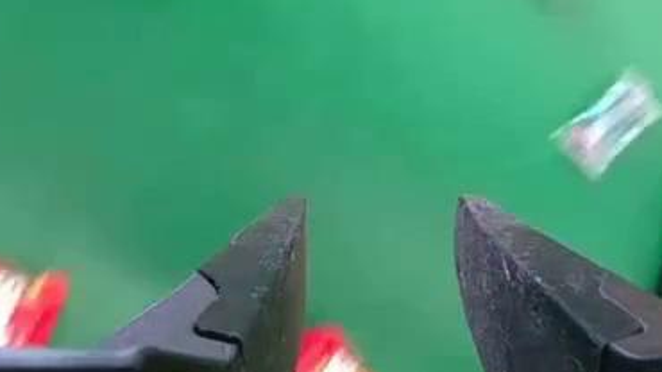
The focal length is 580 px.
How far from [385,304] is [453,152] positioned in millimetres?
97

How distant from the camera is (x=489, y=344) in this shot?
0.092 meters

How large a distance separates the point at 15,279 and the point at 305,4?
0.211 m

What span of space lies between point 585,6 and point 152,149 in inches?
11.21

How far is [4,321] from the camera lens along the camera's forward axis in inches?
11.39

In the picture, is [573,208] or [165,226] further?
[573,208]

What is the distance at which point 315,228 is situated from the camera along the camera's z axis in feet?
1.081

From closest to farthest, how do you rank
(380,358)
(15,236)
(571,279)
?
(571,279)
(15,236)
(380,358)

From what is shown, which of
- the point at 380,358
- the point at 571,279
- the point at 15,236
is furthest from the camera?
the point at 380,358

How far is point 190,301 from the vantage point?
0.228ft

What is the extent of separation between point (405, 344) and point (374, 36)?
17.8cm

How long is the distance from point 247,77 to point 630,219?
0.252m

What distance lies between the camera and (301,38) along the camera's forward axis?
13.11 inches

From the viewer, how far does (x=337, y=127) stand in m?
0.334

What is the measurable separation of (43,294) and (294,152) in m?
0.146

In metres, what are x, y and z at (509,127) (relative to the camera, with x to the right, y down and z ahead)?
(0.109, -0.036, 0.354)

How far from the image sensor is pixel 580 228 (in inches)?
14.14

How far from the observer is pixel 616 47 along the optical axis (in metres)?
0.370

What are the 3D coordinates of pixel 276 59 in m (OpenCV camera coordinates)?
(-0.031, -0.072, 0.330)

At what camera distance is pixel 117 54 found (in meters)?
0.314

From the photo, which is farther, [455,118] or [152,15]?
[455,118]

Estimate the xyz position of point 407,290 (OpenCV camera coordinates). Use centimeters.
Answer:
(4.3, 5.9, 33.7)

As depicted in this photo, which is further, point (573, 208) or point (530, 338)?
point (573, 208)
